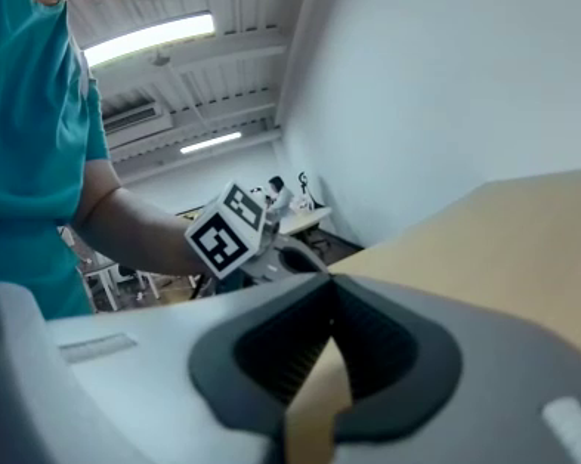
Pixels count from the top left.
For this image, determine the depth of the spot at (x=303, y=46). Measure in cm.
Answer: 179 cm
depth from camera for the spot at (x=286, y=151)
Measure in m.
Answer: 4.40 m
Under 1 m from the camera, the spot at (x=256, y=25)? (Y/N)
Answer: N
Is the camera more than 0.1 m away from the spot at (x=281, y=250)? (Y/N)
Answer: Y
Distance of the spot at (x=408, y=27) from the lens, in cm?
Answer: 68 cm
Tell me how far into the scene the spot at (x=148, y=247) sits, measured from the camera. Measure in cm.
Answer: 29 cm
